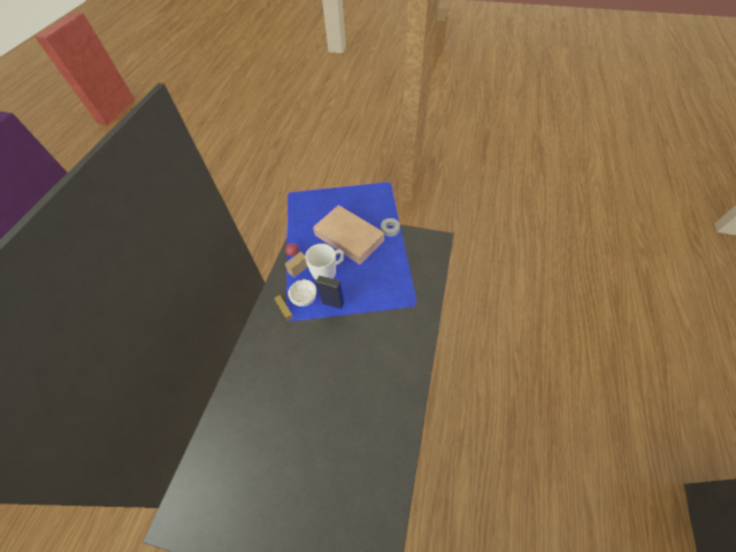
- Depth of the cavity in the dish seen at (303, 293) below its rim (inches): 1.1
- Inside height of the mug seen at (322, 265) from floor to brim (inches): 3.5
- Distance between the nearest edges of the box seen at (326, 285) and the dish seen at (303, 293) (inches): 0.8
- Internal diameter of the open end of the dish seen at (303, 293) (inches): 2.9
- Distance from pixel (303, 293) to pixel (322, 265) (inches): 4.6
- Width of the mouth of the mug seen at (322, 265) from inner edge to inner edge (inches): 3.2
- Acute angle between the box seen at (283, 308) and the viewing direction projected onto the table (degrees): 31
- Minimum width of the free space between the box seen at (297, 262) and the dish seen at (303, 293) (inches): 1.5
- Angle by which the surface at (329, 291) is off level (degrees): 89
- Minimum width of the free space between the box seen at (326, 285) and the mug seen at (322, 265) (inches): 1.9
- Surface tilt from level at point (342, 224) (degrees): 0
